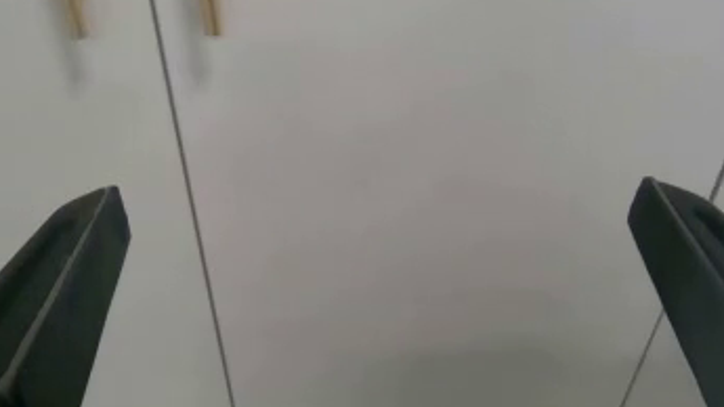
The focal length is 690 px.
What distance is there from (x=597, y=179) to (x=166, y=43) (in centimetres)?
32.3

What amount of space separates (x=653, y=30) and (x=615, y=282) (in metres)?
0.234

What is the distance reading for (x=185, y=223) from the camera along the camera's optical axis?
1.753ft

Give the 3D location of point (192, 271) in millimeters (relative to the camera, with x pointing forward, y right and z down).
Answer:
(570, -144, 58)

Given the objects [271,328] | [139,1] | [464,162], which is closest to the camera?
[139,1]

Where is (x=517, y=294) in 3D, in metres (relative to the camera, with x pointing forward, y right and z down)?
(0.600, 0.135, 0.080)

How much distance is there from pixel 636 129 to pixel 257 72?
0.269 metres

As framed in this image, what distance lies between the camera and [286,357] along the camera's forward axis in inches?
25.53

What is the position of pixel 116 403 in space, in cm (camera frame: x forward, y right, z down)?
(69.3, -25.7, 20.9)

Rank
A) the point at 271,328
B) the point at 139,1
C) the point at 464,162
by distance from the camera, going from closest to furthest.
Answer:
the point at 139,1 → the point at 464,162 → the point at 271,328

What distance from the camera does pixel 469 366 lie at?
2.186 feet

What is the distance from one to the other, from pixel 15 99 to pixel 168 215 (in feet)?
0.447

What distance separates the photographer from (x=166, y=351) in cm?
63.8

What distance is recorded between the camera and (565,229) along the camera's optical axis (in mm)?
552

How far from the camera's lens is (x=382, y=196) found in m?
0.522

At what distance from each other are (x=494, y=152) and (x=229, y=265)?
233mm

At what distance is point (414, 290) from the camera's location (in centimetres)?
59.4

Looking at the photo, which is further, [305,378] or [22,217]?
[305,378]

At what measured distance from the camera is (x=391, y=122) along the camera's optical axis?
48.0cm

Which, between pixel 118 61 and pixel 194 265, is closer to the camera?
pixel 118 61

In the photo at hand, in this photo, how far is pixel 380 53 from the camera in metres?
0.445

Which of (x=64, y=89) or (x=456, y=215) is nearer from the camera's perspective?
(x=64, y=89)

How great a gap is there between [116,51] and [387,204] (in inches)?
8.76
